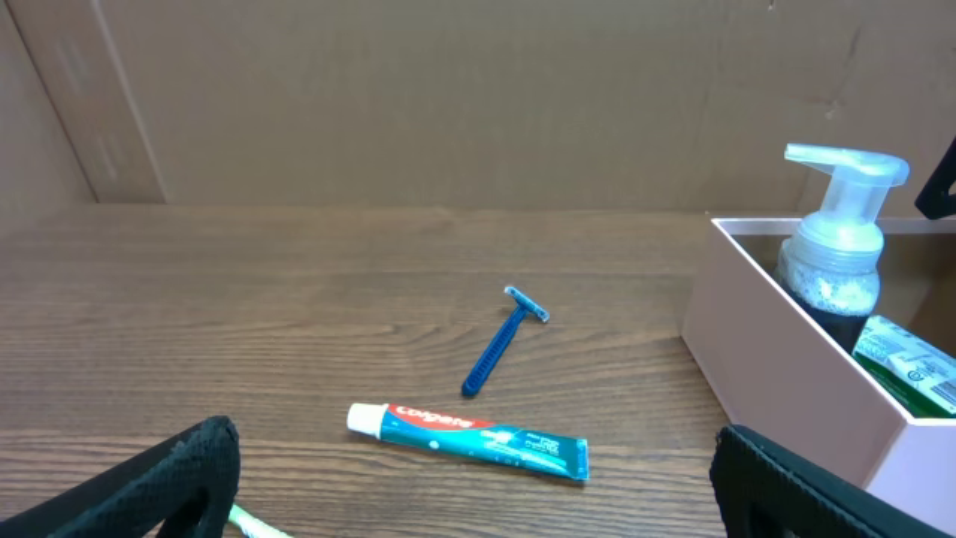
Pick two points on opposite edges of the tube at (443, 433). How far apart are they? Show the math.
Physical size ≈ 14.2 cm
Endpoints: (349, 417), (587, 460)
Size in the image = √((587 - 349)² + (460 - 417)²) = 242 px
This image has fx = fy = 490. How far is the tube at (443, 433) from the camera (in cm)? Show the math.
Distance from the camera = focal length · physical size / size in the image = 490 · 14.2 / 242 = 28.8 cm
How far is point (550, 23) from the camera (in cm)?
50.5
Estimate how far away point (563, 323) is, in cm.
40.5
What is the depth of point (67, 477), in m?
0.277
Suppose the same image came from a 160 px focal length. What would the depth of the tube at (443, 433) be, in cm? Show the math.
Distance from the camera = focal length · physical size / size in the image = 160 · 14.2 / 242 = 9.4 cm
